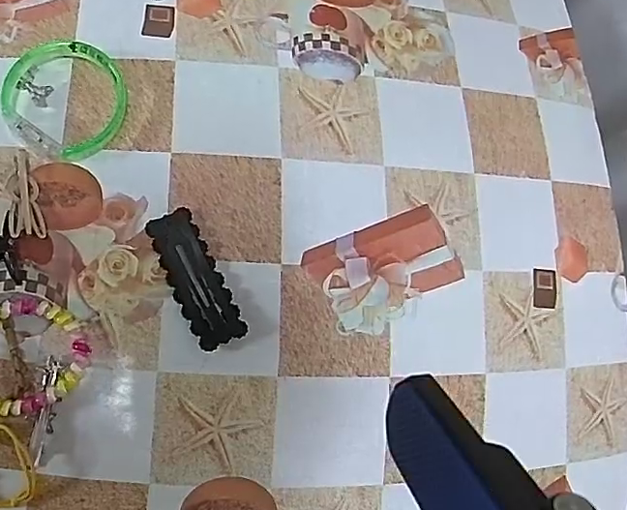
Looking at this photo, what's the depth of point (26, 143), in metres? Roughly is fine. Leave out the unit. 0.32
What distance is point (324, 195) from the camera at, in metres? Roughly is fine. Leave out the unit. 0.36
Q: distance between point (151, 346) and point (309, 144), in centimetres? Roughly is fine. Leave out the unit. 15
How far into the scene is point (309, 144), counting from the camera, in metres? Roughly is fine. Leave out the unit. 0.36
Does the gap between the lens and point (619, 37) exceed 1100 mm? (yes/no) no
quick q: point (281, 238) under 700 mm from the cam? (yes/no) yes
